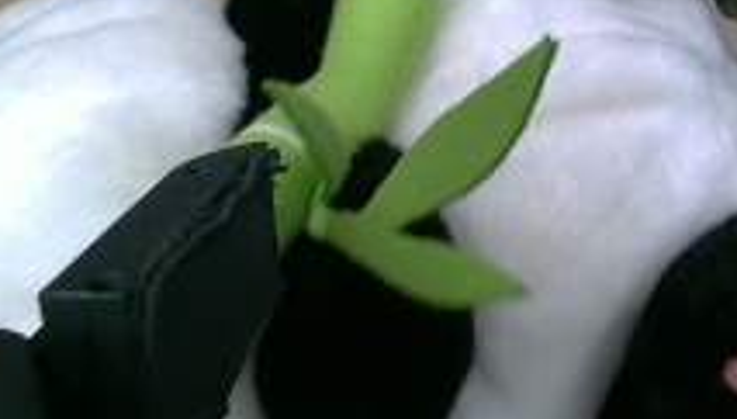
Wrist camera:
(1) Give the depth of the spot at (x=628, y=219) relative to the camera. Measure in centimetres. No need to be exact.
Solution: Depth: 12 centimetres.
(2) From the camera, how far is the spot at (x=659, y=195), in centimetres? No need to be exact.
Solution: That's 12 centimetres.
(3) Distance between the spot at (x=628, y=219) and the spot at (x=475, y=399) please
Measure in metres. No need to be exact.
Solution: It's about 0.04 metres.
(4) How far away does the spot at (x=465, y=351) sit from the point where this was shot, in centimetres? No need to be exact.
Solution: I'd say 13 centimetres.
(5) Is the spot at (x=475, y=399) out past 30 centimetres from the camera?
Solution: No
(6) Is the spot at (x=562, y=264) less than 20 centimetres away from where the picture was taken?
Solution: Yes
